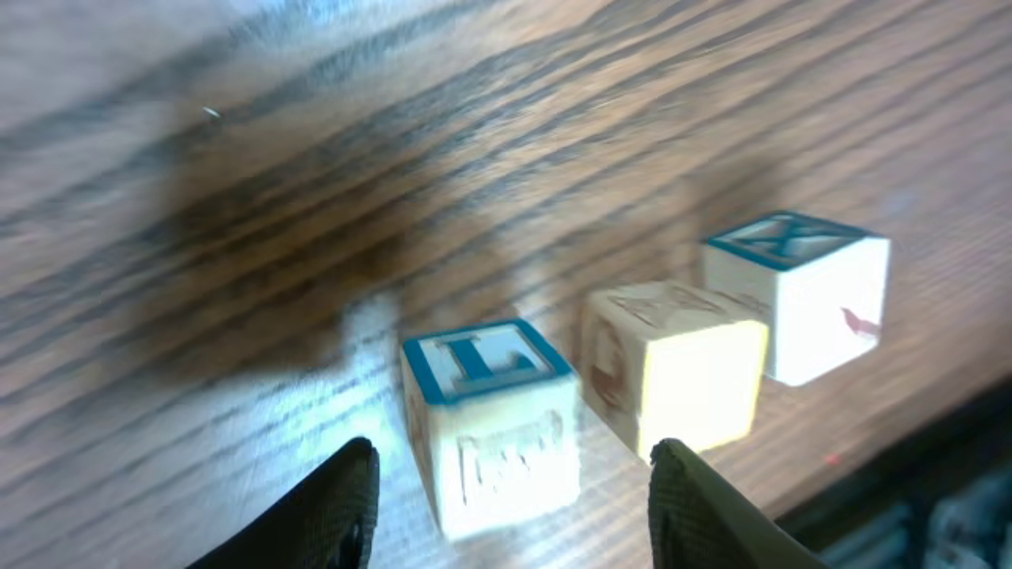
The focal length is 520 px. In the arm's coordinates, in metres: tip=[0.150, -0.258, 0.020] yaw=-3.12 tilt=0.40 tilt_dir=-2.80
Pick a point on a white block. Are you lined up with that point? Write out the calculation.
White block: pixel (672, 339)
Spot straight below the gripper: (497, 458)
Gap right in the image ~ 0.038 m
Gap up in the image ~ 0.018 m
Image right, in the arm's axes = (cos(yaw), sin(yaw)) = (cos(-3.12), sin(-3.12)) = (-1.000, -0.022)
Image up, in the arm's axes = (-sin(yaw), cos(yaw)) = (0.022, -1.000)
Move = gap right * image right + gap up * image up = 0.038 * (-1.000, -0.022) + 0.018 * (0.022, -1.000) = (-0.038, -0.019) m
Target = tip + move = (0.150, -0.258) + (-0.038, -0.019) = (0.112, -0.277) m
Distance to move = sqrt((-0.038)**2 + (-0.019)**2) = 0.042 m
Lined up (within 0.02 m)? 0.042 >= 0.02, so no
